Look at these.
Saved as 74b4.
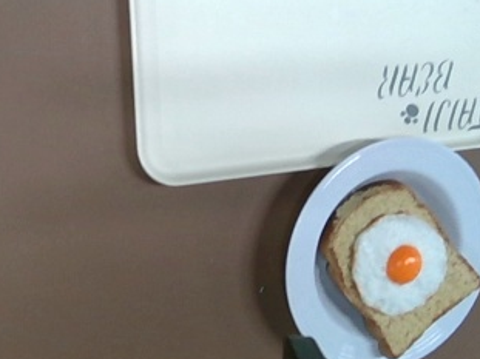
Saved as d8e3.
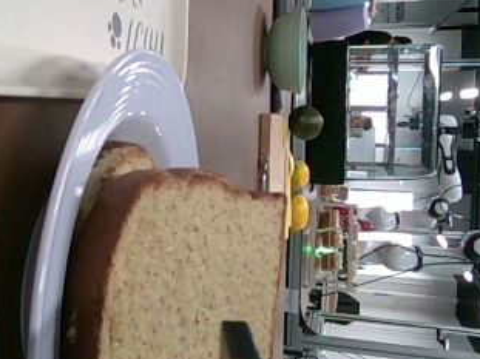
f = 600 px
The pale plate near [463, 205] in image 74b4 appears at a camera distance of 60 cm.
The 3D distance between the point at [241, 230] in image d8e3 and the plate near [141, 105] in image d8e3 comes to 7 cm.
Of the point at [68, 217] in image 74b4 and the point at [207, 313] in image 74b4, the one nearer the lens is the point at [68, 217] in image 74b4.
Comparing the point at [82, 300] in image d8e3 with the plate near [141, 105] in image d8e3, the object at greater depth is the plate near [141, 105] in image d8e3.
